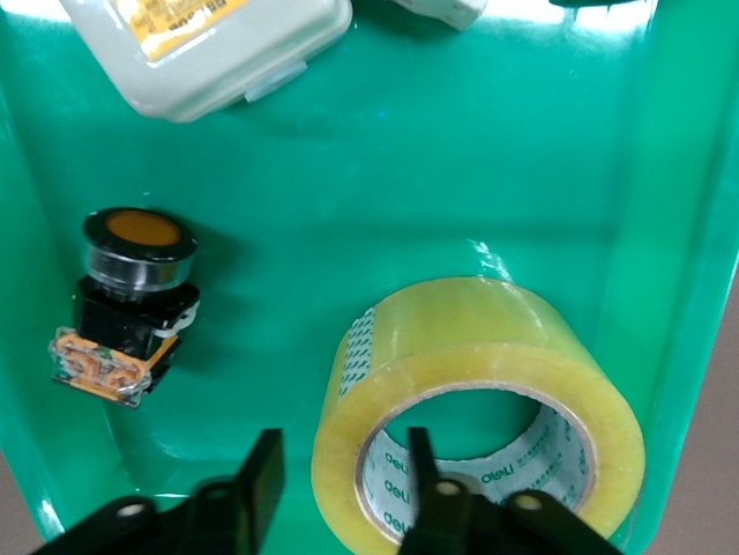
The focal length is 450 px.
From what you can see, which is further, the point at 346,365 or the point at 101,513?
the point at 346,365

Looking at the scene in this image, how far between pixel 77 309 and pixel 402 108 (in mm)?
129

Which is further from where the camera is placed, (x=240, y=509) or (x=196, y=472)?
(x=196, y=472)

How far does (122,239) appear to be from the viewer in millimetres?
141

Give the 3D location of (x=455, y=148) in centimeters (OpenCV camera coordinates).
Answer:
(2.8, -4.6, 15.2)

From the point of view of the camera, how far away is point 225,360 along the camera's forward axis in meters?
0.19

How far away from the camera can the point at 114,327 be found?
15.1cm

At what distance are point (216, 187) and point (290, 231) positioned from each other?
30mm

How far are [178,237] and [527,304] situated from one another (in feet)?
0.41

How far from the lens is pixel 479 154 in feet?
0.50

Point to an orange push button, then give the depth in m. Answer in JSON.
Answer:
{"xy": [132, 261], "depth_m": 0.139}

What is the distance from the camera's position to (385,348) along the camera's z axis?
0.15m

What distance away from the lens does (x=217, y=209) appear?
0.533 feet

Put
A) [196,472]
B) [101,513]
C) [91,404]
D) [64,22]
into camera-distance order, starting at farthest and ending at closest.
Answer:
[196,472] > [91,404] > [64,22] > [101,513]

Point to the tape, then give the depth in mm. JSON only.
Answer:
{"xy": [485, 334], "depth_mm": 139}

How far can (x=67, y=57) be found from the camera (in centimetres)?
14.3

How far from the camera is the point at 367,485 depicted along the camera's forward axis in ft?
0.53

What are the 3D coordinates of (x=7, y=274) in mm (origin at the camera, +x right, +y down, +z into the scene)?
(-129, -3, 157)

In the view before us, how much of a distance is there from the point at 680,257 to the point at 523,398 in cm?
8.4
